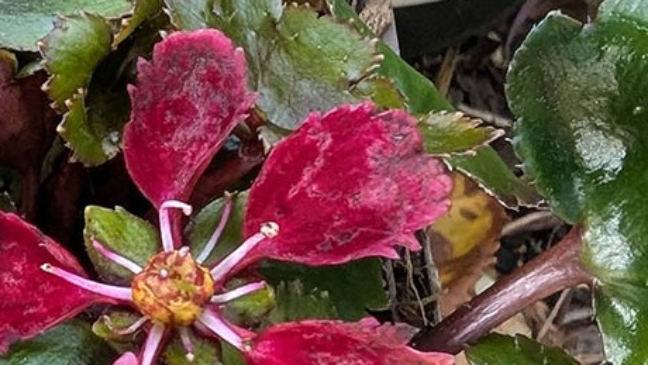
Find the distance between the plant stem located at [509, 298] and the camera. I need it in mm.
Approx. 216 millimeters.

